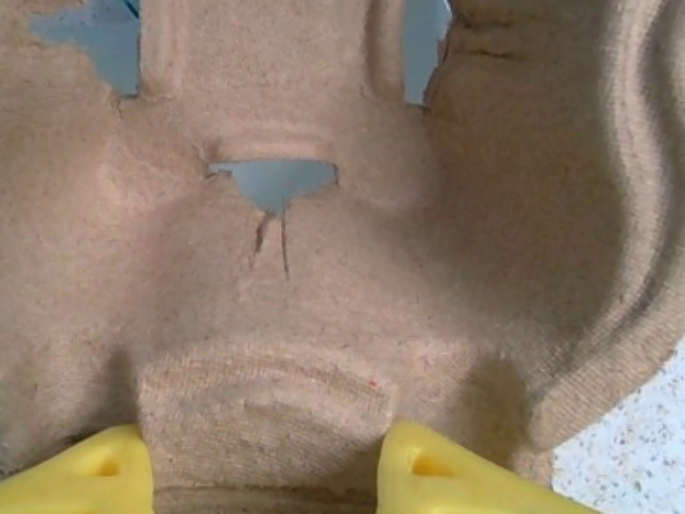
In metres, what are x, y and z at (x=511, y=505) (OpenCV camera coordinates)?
(0.016, 0.024, 0.075)

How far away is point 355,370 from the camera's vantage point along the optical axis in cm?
8.9

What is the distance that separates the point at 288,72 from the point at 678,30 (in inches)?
2.10

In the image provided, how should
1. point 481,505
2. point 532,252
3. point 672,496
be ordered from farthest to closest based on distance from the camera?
point 672,496 → point 532,252 → point 481,505

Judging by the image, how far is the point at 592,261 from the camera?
8.9 cm

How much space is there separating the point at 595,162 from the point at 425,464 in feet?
0.127

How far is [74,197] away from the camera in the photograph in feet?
0.327

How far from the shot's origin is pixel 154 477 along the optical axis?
82mm

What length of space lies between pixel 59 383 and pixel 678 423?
0.355 metres

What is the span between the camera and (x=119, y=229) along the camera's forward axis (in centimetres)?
10.4

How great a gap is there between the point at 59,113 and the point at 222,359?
0.040 m

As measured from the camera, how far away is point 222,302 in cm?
9.3

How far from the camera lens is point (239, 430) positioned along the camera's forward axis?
8.6cm

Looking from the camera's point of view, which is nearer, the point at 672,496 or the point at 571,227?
the point at 571,227

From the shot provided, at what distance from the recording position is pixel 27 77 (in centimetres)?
8.6

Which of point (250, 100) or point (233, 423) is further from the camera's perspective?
point (250, 100)

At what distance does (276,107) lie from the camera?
0.110 metres

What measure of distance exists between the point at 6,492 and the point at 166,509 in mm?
19

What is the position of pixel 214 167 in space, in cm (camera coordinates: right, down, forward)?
(-2.0, -1.4, 11.1)

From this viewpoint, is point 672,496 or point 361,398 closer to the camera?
point 361,398

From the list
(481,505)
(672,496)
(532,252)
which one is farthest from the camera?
(672,496)

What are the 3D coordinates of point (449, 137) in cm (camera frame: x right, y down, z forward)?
(1.5, -1.7, 10.8)
